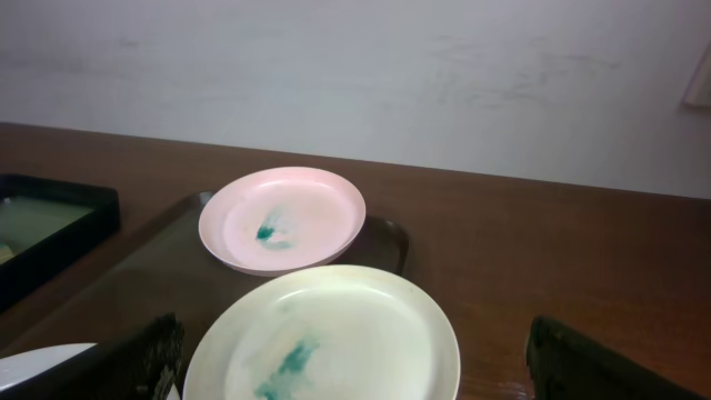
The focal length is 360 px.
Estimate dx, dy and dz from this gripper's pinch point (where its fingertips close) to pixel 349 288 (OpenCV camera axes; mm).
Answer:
(-2, 45, 228)

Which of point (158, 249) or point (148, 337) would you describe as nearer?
point (148, 337)

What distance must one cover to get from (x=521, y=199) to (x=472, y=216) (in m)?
0.104

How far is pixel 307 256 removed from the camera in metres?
0.378

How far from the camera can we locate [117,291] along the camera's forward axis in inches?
13.22

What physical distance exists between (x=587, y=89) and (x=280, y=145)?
19.46 inches

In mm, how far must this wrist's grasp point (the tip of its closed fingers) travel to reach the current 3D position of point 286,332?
215

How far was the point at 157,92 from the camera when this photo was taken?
64.8 centimetres

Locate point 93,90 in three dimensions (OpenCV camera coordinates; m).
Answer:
(-0.484, -0.203, 0.669)

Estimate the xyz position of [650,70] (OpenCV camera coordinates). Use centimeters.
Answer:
(41.5, -17.8, 49.6)

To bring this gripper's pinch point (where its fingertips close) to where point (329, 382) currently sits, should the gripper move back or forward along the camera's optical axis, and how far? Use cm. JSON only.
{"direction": "forward", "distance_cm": 16.0}

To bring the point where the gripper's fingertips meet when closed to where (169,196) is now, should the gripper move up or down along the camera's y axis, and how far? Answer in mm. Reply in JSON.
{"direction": "up", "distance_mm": 38}

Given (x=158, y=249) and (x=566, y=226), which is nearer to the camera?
(x=158, y=249)

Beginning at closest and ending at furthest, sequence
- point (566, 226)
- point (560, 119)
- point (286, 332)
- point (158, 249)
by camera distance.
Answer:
point (286, 332) < point (158, 249) < point (566, 226) < point (560, 119)

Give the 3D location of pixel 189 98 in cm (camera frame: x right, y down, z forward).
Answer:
(-29.1, -17.9, 64.1)

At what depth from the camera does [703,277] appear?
15.29 inches

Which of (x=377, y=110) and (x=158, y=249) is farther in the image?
(x=377, y=110)

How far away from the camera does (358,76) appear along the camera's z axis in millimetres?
571

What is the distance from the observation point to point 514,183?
57.8cm

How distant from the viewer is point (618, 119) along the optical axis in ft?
1.744

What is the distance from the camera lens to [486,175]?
1.982 feet

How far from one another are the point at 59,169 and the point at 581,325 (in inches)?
28.43

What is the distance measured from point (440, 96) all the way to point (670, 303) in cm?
38.1

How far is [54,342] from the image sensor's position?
0.284 meters

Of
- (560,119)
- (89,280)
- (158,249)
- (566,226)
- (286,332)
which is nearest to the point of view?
(286,332)

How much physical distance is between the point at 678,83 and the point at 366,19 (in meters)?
0.447

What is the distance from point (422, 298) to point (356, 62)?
1.323 ft
